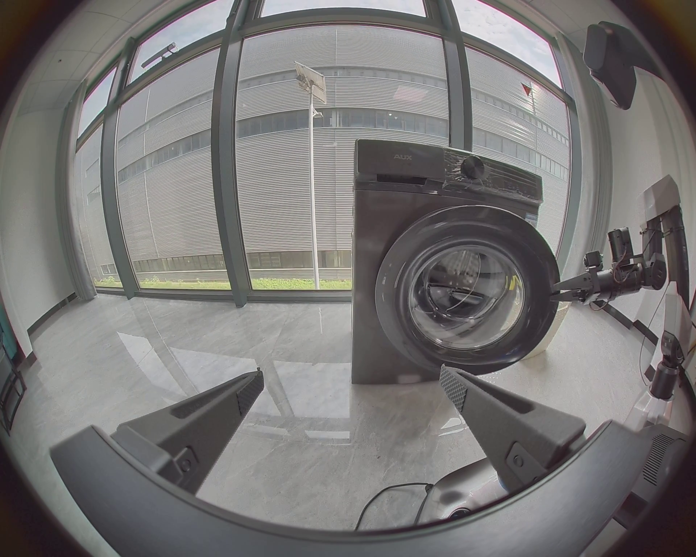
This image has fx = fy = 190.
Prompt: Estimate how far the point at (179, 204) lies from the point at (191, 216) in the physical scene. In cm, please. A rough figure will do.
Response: 15 centimetres

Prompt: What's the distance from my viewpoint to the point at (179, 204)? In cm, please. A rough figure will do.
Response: 106 centimetres

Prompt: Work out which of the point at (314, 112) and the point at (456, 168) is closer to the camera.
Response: The point at (456, 168)

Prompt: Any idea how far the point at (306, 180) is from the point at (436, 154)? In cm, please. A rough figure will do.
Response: 89 centimetres

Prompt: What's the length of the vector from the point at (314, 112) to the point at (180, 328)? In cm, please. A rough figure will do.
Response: 160 centimetres

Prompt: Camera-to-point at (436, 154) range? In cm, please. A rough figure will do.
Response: 37 centimetres

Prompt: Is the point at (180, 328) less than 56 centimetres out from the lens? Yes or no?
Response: No

